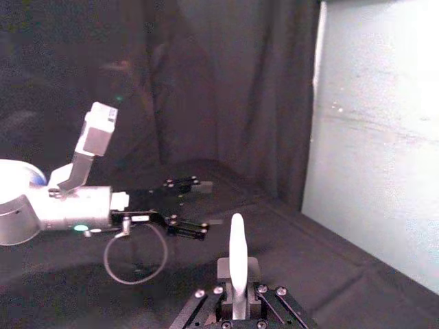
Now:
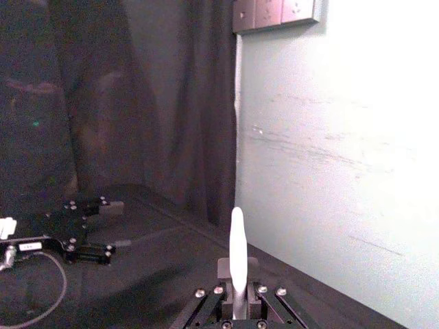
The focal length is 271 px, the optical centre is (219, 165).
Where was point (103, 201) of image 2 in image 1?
[195, 180]
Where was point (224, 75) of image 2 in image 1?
[305, 48]
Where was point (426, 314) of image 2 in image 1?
out of view
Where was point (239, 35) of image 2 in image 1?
[323, 2]
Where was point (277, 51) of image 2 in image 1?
[370, 19]
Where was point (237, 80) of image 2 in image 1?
[318, 53]
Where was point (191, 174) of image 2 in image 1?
[263, 150]
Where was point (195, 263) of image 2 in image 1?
[274, 241]
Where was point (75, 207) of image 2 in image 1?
[172, 185]
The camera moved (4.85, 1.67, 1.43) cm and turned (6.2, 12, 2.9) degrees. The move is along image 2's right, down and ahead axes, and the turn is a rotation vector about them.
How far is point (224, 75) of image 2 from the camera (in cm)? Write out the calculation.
Same point in image 1: (305, 48)
Lens distortion: small
With the camera's turn undone = (305, 48) rotated by (-6.2, -12, -2.9) degrees = (239, 83)
Shift in x = 239 − 224 = 15 px
Pixels from centre = 239 − 219 = 20 px
Depth = (focal length × move right − pixels from centre × move ahead) ÷ shift = (271 × 4.85 − 20 × 1.43) ÷ 15 = (1314.35 − 28.6) ÷ 15 = 1285.75 ÷ 15 = 85.7 cm
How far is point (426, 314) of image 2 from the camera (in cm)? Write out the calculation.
Same point in image 1: out of view, so can't triangulate
Depth by eye ≈ 61.6 cm
